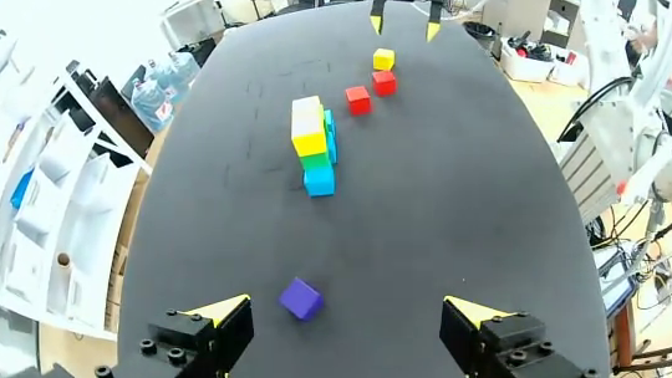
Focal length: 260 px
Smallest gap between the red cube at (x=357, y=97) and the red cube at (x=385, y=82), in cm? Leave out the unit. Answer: 2.4
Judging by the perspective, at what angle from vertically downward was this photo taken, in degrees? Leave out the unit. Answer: 33
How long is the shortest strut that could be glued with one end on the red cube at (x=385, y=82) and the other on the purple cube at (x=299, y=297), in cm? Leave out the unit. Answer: 30.0
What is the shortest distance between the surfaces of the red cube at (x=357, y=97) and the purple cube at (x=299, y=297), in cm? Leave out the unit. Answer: 24.8
